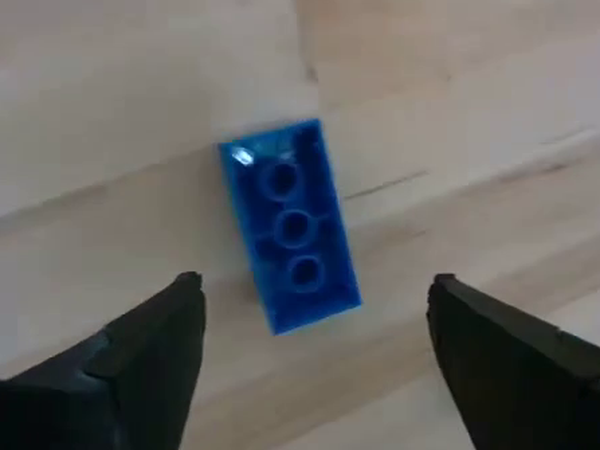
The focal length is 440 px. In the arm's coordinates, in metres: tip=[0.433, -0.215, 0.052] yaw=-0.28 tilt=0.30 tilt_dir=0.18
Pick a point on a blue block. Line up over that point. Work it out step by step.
Blue block: pixel (273, 160)
Spot straight below the gripper: (281, 252)
Error right in the picture ≈ -0.001 m
Error up in the picture ≈ 0.030 m
Picture right, in the arm's axes = (cos(yaw), sin(yaw)) = (cos(-0.28), sin(-0.28)) = (0.961, -0.276)
Picture up, in the arm's axes = (-sin(yaw), cos(yaw)) = (0.276, 0.961)
Move = error right × picture right + error up × picture up = -0.001 × (0.961, -0.276) + 0.030 × (0.276, 0.961) = (0.007, 0.029) m
Target = tip + move = (0.433, -0.215) + (0.007, 0.029) = (0.440, -0.186) m
Distance to move = √(0.007² + 0.029²) = 0.030 m
Lined up to begin with (within 0.02 m)? 0.030 ≥ 0.02, so no
